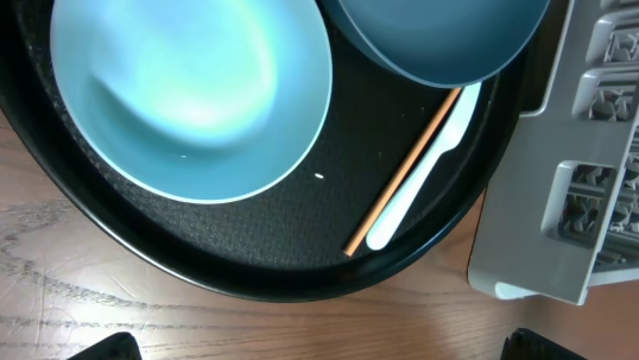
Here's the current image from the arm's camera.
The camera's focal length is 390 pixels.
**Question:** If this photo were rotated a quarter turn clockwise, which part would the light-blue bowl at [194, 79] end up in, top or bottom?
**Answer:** Top

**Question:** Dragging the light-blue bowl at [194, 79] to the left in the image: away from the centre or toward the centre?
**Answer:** Away from the centre

